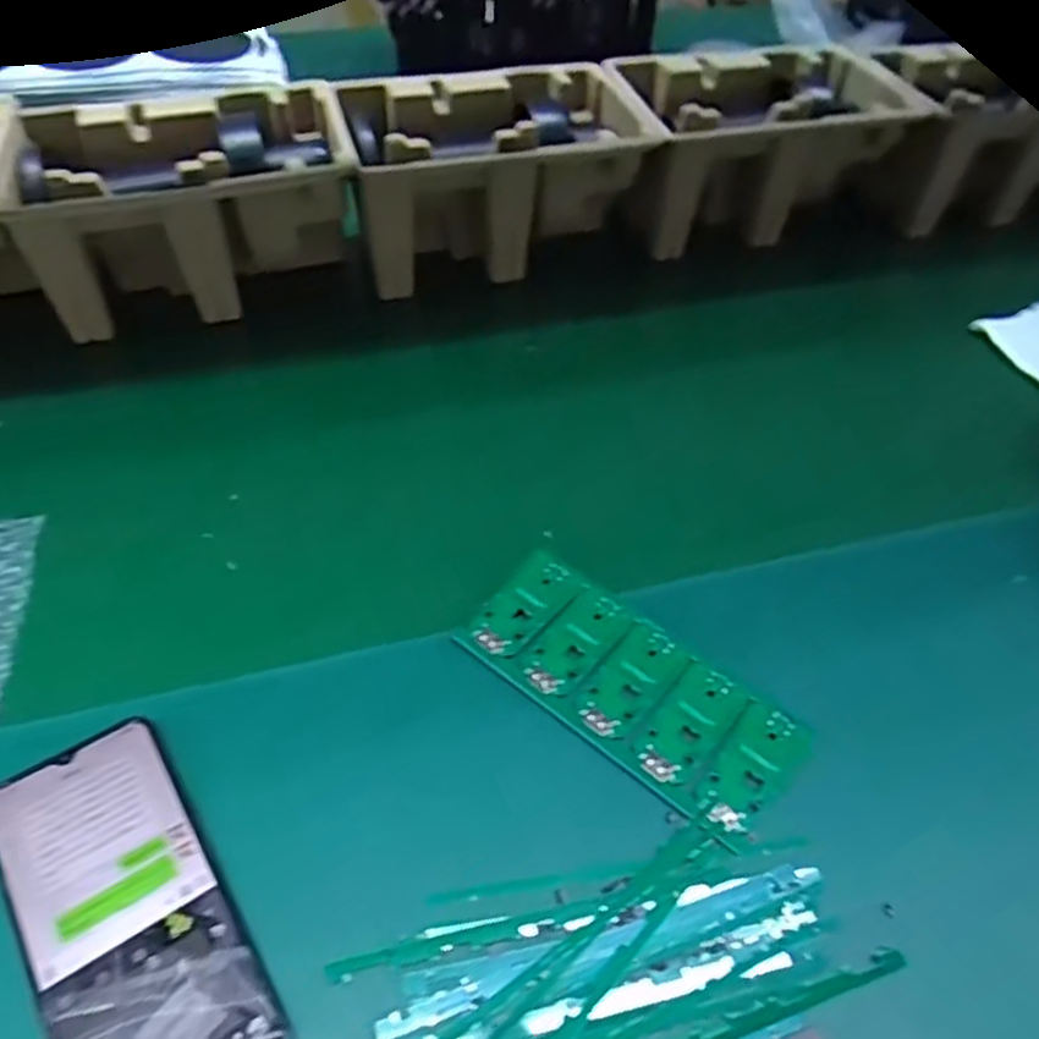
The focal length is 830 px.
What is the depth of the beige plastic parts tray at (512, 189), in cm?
64.0
